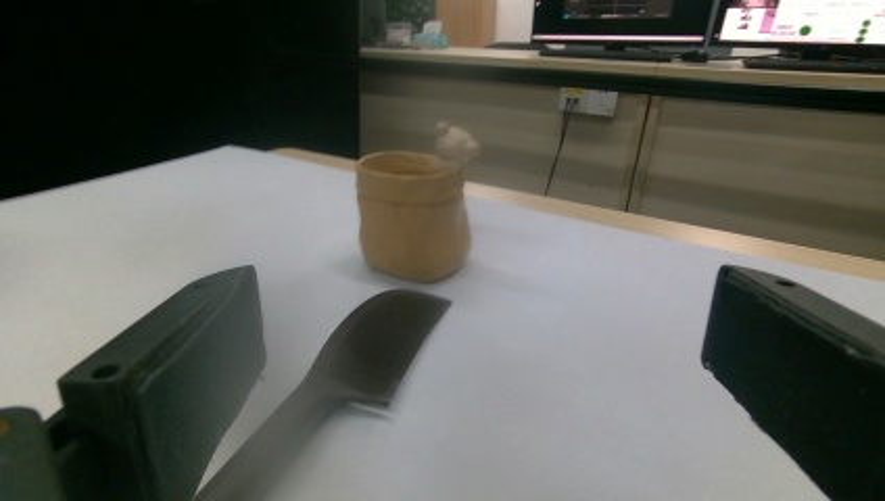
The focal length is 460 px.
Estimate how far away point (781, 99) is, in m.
1.081
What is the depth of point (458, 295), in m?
0.312
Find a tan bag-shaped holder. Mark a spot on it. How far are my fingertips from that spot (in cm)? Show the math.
Where the fingertips would meet: pixel (477, 276), depth ≈ 11.2 cm
Tan bag-shaped holder: pixel (410, 184), depth ≈ 29.6 cm
Forward = object depth − fingertip depth = 29.6 − 11.2 = 18.4 cm
Right of the fingertips ≈ -2.9 cm
Down from the fingertips ≈ -4.9 cm
Straight-line distance = √(forward² + right² + down²) = √(18.4² + (-2.9)² + (-4.9)²) = 19.3 cm
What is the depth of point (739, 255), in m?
0.370
